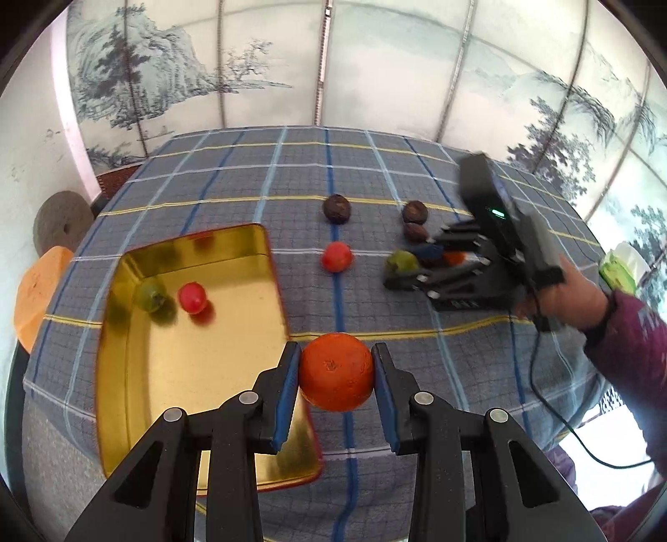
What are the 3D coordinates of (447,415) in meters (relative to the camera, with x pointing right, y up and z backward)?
(0.035, -0.041, -0.066)

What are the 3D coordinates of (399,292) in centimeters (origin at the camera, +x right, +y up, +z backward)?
(7.1, -1.0, -27.6)

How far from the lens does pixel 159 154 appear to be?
1.485 ft

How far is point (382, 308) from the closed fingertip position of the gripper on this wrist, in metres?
0.139

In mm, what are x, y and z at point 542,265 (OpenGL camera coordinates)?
(160, 13, -148)

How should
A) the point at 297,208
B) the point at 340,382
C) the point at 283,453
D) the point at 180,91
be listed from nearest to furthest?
1. the point at 340,382
2. the point at 283,453
3. the point at 297,208
4. the point at 180,91

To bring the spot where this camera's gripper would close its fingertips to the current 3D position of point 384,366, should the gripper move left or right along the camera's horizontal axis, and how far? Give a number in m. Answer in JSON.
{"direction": "right", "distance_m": 0.020}

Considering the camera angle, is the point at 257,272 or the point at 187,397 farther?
the point at 257,272

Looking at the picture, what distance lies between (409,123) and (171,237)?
0.932 m

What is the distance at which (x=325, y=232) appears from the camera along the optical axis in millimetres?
321

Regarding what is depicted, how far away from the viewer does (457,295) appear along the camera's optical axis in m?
0.193

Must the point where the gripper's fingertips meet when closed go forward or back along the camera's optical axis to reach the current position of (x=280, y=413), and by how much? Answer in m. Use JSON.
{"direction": "back", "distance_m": 0.056}

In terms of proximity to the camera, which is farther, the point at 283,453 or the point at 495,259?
the point at 495,259

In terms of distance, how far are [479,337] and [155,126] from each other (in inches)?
58.51

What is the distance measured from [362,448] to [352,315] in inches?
5.03

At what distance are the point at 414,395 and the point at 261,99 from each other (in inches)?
44.22

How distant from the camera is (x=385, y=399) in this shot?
3.27 inches

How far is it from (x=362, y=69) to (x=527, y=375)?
965 millimetres

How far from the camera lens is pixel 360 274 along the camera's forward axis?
0.285 m

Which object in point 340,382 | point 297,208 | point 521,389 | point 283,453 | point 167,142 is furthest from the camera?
point 167,142

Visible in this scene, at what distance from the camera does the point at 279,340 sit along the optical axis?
0.228 meters

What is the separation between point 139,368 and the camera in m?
0.187

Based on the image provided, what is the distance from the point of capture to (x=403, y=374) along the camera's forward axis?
9.2 centimetres

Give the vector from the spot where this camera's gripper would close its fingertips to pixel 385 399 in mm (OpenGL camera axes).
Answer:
(18, -7, 47)

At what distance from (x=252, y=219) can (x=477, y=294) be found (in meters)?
0.282

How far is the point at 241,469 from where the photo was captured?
4.7 cm

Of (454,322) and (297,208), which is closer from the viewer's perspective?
(454,322)
